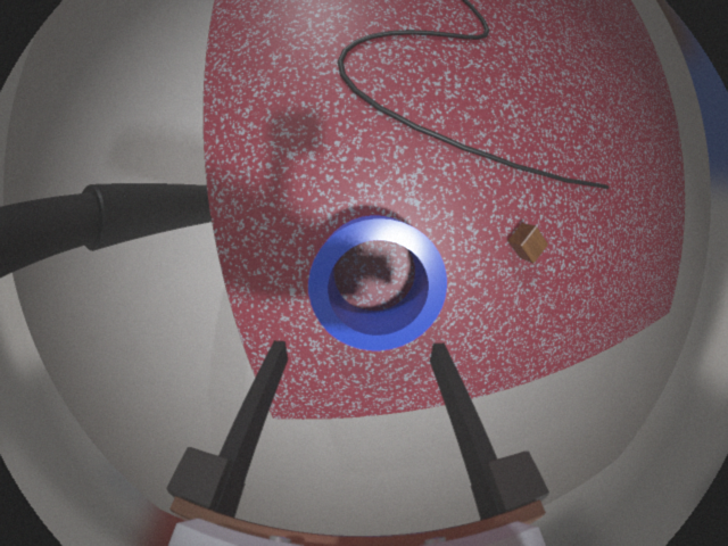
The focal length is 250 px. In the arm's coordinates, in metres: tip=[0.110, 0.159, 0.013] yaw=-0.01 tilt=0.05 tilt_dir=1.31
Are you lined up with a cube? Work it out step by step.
Cube: pixel (528, 242)
Going straight down, the gripper lands at: (358, 289)
Offset right in the picture ≈ 0.157 m
Offset up in the picture ≈ 0.055 m
Picture right, in the arm's axes = (cos(yaw), sin(yaw)) = (cos(-0.01), sin(-0.01)) = (1.000, -0.010)
Picture up, in the arm's axes = (-sin(yaw), cos(yaw)) = (0.010, 1.000)
Move = offset right × picture right + offset up × picture up = 0.157 × (1.000, -0.010) + 0.055 × (0.010, 1.000) = (0.158, 0.053) m
New position = tip + move = (0.110, 0.159) + (0.158, 0.053) = (0.268, 0.212) m
Length of the move = √(0.158² + 0.053²) = 0.167 m
Lined up (within 0.02 m)? 0.167 ≥ 0.02, so no
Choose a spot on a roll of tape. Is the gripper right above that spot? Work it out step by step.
Roll of tape: pixel (385, 321)
Going straight down, the gripper lands at: (358, 289)
Offset right in the picture ≈ 0.024 m
Offset up in the picture ≈ -0.021 m
Picture right, in the arm's axes = (cos(yaw), sin(yaw)) = (cos(-0.01), sin(-0.01)) = (1.000, -0.010)
Picture up, in the arm's axes = (-sin(yaw), cos(yaw)) = (0.010, 1.000)
Move = offset right × picture right + offset up × picture up = 0.024 × (1.000, -0.010) + (-0.021) × (0.010, 1.000) = (0.024, -0.021) m
New position = tip + move = (0.110, 0.159) + (0.024, -0.021) = (0.134, 0.138) m
Length of the move = √(0.024² + (-0.021)²) = 0.032 m
Lined up (within 0.02 m)? 0.032 ≥ 0.02, so no
